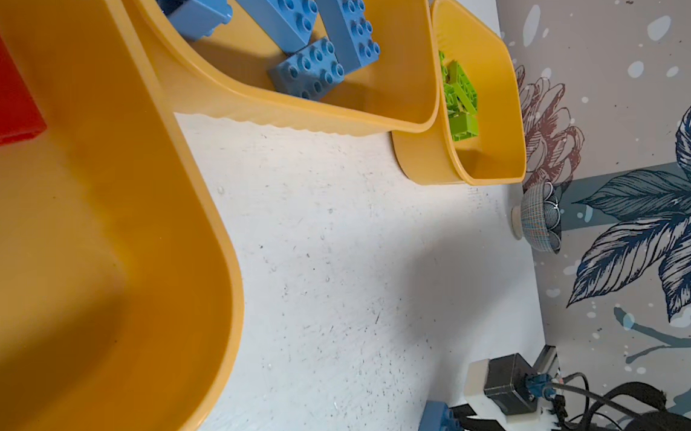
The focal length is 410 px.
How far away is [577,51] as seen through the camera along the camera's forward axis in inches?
27.63

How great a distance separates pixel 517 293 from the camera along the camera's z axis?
63.0 cm

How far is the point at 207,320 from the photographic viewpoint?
0.166m

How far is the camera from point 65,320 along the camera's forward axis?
175 mm

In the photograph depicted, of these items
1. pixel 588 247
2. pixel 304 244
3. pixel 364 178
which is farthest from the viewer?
pixel 588 247

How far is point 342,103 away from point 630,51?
0.593 meters

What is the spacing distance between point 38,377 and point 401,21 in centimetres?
32.4

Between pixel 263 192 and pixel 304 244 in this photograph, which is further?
pixel 304 244

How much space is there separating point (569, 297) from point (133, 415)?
78.3 centimetres

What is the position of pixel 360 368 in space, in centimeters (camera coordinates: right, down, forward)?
(1.3, 11.2, 31.2)

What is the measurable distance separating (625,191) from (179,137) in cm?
74.9

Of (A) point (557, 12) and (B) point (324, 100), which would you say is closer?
(B) point (324, 100)

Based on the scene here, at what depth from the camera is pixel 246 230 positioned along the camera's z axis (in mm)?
252

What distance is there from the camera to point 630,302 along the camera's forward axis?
0.674 metres

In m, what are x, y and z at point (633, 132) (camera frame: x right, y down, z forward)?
(0.487, -0.130, 0.654)

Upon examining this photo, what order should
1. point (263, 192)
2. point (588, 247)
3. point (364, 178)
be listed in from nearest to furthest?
point (263, 192)
point (364, 178)
point (588, 247)

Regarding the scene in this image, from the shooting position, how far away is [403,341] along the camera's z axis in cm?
36.3

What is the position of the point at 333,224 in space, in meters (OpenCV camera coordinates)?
(-0.007, 0.007, 0.312)

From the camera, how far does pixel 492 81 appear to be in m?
0.537

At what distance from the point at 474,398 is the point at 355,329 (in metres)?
0.101

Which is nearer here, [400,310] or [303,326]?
[303,326]

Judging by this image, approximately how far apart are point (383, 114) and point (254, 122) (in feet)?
0.432

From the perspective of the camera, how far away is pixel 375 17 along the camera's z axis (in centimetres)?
36.1
